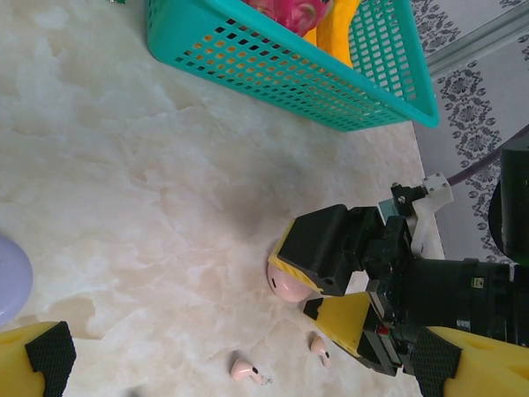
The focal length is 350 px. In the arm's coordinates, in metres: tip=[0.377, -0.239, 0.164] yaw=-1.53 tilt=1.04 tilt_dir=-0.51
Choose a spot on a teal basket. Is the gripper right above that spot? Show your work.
Teal basket: at (222, 41)
Where the gripper would land: (71, 344)
Gap right in the image ≈ 0.046 m
Gap up in the image ≈ 0.206 m
Image right, in the arm's axes = (cos(yaw), sin(yaw)) = (cos(-1.53), sin(-1.53)) = (0.041, -0.999)
Image up, in the arm's axes = (-sin(yaw), cos(yaw)) = (0.999, 0.041)
Move = gap right × image right + gap up × image up = 0.046 × (0.041, -0.999) + 0.206 × (0.999, 0.041) = (0.208, -0.038) m
New position = tip + move = (0.377, -0.239) + (0.208, -0.038) = (0.585, -0.277) m
Distance to move = √(0.208² + (-0.038)²) = 0.211 m
Lined up (within 0.02 m)? 0.211 ≥ 0.02, so no
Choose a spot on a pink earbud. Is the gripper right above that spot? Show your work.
Pink earbud: at (243, 369)
Where the gripper would land: (71, 344)
Gap right in the image ≈ 0.119 m
Gap up in the image ≈ -0.015 m
Image right, in the arm's axes = (cos(yaw), sin(yaw)) = (cos(-1.53), sin(-1.53)) = (0.041, -0.999)
Image up, in the arm's axes = (-sin(yaw), cos(yaw)) = (0.999, 0.041)
Move = gap right × image right + gap up × image up = 0.119 × (0.041, -0.999) + (-0.015) × (0.999, 0.041) = (-0.010, -0.119) m
New position = tip + move = (0.377, -0.239) + (-0.010, -0.119) = (0.367, -0.358) m
Distance to move = √((-0.010)² + (-0.119)²) = 0.119 m
Lined up (within 0.02 m)? 0.119 ≥ 0.02, so no
